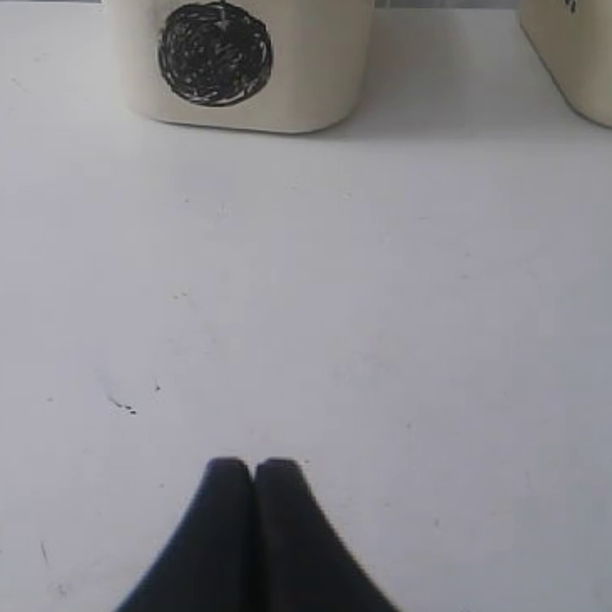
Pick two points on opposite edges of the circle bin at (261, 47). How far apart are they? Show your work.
Real span ≈ 14.7 cm
Edges: (114, 33), (368, 33)
Apparent span = 368 − 114 = 254 px
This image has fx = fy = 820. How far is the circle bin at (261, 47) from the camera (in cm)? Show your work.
Distance from the camera = focal length × real span ÷ apparent span = 820 × 14.7 ÷ 254 = 47.5 cm
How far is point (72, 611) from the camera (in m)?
0.26
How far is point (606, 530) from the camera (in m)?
0.29
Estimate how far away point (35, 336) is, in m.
0.36
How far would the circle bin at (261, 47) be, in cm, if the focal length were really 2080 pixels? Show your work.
Distance from the camera = focal length × real span ÷ apparent span = 2080 × 14.7 ÷ 254 = 120.4 cm
